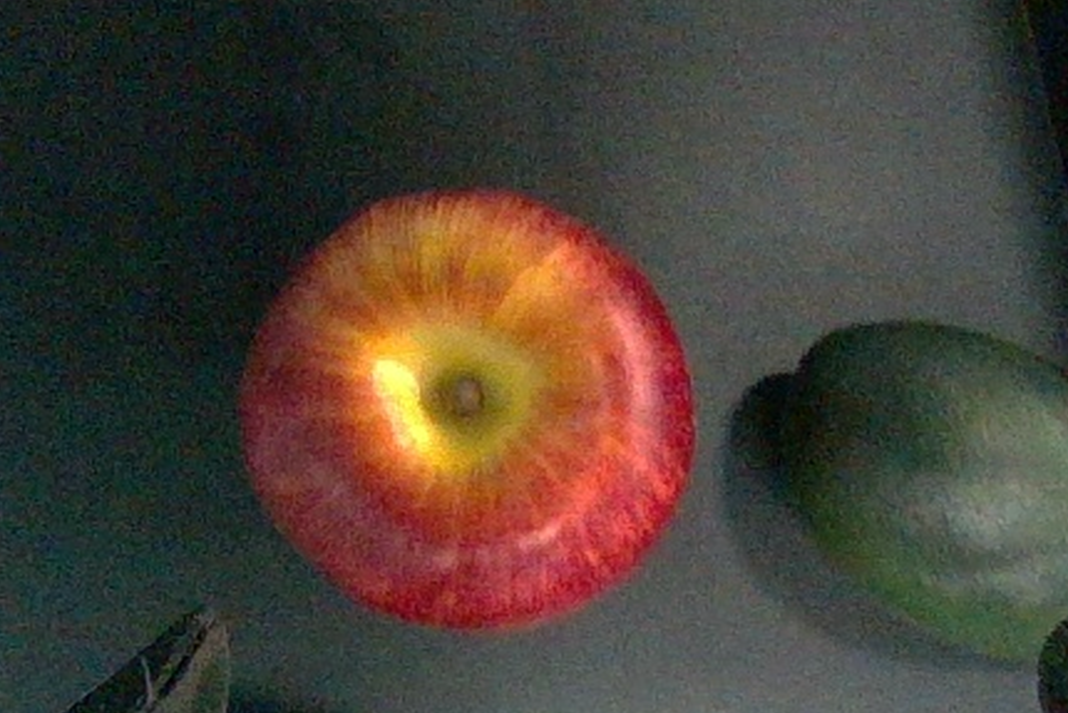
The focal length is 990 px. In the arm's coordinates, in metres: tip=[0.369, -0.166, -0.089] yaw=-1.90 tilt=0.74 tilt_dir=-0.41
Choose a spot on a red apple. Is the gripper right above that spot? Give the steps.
Red apple: pixel (468, 406)
Going straight down, the gripper lands at: (544, 646)
Offset right in the image ~ -0.018 m
Offset up in the image ~ 0.037 m
Image right, in the arm's axes = (cos(yaw), sin(yaw)) = (cos(-1.90), sin(-1.90)) = (-0.323, -0.946)
Image up, in the arm's axes = (-sin(yaw), cos(yaw)) = (0.946, -0.323)
Move = offset right * image right + offset up * image up = -0.018 * (-0.323, -0.946) + 0.037 * (0.946, -0.323) = (0.041, 0.005) m
New position = tip + move = (0.369, -0.166) + (0.041, 0.005) = (0.410, -0.161) m
Distance to move = sqrt(0.041**2 + 0.005**2) = 0.041 m
Lined up (within 0.02 m)? 0.041 >= 0.02, so no
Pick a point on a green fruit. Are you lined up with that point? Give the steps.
Green fruit: pixel (987, 485)
Going straight down, the gripper lands at: (544, 646)
Offset right in the image ~ 0.077 m
Offset up in the image ~ 0.029 m
Image right, in the arm's axes = (cos(yaw), sin(yaw)) = (cos(-1.90), sin(-1.90)) = (-0.323, -0.946)
Image up, in the arm's axes = (-sin(yaw), cos(yaw)) = (0.946, -0.323)
Move = offset right * image right + offset up * image up = 0.077 * (-0.323, -0.946) + 0.029 * (0.946, -0.323) = (0.003, -0.082) m
New position = tip + move = (0.369, -0.166) + (0.003, -0.082) = (0.372, -0.248) m
Distance to move = sqrt(0.003**2 + (-0.082)**2) = 0.082 m
Lined up (within 0.02 m)? 0.082 >= 0.02, so no
